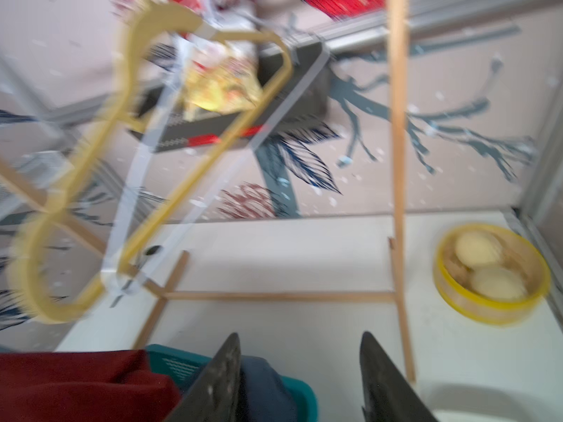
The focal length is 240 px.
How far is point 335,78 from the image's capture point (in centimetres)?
49.3

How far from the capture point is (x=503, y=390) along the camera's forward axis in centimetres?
33.4

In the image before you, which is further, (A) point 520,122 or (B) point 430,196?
(B) point 430,196

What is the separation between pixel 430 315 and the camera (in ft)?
1.414

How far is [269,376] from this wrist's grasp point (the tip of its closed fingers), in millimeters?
305

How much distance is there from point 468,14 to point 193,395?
53.5 centimetres

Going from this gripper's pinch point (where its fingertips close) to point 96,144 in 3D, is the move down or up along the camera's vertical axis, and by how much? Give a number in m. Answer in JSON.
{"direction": "up", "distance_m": 0.097}

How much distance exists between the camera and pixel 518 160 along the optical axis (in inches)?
19.28

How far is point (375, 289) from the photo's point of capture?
499 millimetres

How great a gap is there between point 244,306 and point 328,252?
240 millimetres

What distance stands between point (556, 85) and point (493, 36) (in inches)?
5.95

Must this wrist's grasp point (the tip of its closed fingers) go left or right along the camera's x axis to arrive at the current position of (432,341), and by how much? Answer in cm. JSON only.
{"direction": "right", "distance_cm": 26.1}

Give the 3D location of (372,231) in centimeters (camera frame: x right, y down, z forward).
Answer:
(24.0, 4.9, 60.8)

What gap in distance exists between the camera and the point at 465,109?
46.3cm

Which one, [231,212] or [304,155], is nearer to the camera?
[304,155]

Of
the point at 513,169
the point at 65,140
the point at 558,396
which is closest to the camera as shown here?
the point at 558,396

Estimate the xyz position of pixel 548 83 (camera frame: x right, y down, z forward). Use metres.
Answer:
(0.485, -0.216, 0.392)

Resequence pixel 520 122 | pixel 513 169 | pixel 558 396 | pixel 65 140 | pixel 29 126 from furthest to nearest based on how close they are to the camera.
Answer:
pixel 65 140 > pixel 29 126 > pixel 513 169 > pixel 520 122 > pixel 558 396

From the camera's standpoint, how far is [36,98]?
692 millimetres

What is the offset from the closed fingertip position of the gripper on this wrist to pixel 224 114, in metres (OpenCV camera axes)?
(-0.101, -0.201, 0.308)

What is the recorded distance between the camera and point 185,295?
0.647 metres

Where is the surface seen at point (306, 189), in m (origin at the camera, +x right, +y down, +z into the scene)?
(0.078, -0.061, 0.700)

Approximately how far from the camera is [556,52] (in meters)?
0.362

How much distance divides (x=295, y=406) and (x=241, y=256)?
407mm

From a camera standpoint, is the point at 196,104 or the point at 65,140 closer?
the point at 196,104

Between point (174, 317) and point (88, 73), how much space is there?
0.607 meters

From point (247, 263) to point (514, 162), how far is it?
0.681 meters
